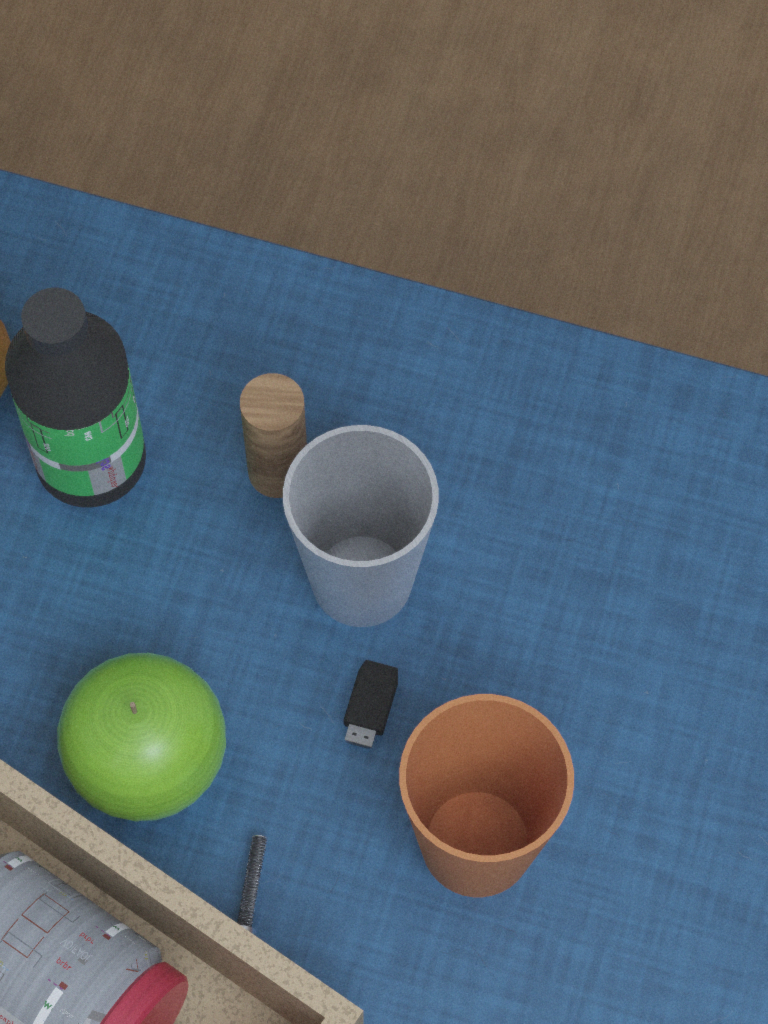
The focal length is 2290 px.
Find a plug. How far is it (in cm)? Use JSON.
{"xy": [370, 703], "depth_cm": 115.6}
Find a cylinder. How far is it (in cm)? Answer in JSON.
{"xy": [272, 430], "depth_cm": 113.8}
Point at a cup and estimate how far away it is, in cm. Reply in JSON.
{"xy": [361, 519], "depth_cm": 118.3}
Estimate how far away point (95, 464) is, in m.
1.16
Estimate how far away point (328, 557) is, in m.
1.08
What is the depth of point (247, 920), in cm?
111.1
